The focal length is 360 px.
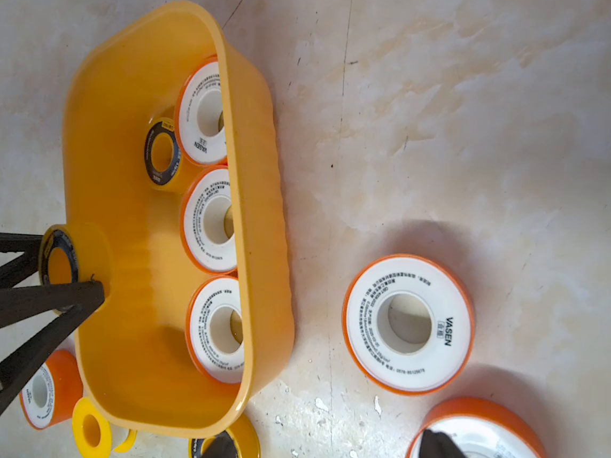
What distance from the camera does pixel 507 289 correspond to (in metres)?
0.186

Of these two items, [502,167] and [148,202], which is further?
[148,202]

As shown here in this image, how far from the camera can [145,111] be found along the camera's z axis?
1.068 ft

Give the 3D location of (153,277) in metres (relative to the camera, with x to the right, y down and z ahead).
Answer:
(-0.131, 0.040, 0.322)

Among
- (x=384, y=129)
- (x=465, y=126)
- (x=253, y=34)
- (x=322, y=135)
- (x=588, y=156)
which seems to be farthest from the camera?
(x=253, y=34)

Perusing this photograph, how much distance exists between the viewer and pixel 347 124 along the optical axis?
24.1 centimetres

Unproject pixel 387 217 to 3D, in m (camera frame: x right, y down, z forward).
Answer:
(0.052, -0.006, 0.223)

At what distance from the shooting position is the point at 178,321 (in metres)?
0.312

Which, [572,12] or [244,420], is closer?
[572,12]

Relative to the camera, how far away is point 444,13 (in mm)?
212

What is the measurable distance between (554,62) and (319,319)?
0.631ft

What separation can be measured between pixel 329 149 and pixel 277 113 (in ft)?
0.171

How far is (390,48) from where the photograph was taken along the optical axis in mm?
228

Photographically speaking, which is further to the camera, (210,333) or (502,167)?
(210,333)

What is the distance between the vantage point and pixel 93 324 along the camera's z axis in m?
0.281

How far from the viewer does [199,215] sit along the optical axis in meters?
0.273

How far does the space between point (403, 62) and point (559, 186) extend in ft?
0.368

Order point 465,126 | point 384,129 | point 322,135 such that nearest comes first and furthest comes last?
point 465,126 < point 384,129 < point 322,135

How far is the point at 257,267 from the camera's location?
215mm

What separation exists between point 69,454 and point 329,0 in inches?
18.87

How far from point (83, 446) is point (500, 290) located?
14.85 inches

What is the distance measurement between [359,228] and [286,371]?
0.111 meters

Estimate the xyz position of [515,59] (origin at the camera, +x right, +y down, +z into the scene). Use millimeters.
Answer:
(114, -85, 191)
